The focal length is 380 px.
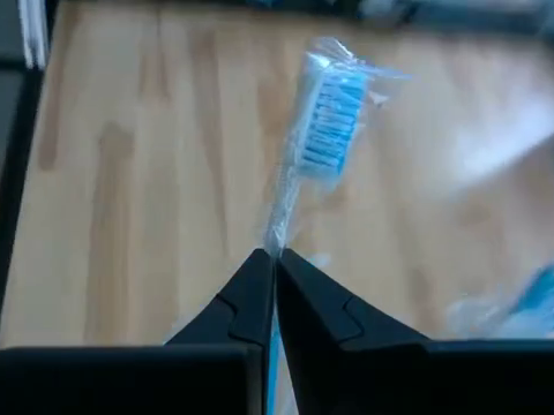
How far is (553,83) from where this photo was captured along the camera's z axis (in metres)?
0.59

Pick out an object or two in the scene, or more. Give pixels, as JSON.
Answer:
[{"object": "wrapped blue-and-white toothbrush", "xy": [321, 110]}]

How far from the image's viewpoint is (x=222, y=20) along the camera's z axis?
0.46 metres

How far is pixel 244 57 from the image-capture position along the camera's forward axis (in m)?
0.45

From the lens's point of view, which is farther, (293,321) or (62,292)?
(62,292)

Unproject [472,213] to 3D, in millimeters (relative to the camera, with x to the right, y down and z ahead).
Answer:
(223, 7, 449)

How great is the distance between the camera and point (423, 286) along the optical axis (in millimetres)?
395

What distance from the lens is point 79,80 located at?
37.7 centimetres

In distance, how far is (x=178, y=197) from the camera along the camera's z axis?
0.36 meters

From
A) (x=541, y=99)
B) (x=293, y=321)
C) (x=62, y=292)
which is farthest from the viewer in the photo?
(x=541, y=99)

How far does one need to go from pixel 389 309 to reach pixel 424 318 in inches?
1.45

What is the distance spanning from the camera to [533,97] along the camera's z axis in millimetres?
562

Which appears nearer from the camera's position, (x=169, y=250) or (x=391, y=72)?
(x=169, y=250)

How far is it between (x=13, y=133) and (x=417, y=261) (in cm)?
42.2

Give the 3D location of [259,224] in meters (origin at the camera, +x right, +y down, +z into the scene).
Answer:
(-0.018, 0.016, 0.371)

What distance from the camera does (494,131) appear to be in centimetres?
51.4

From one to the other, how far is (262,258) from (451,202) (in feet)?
1.33

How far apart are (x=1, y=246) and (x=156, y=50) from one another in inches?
10.38
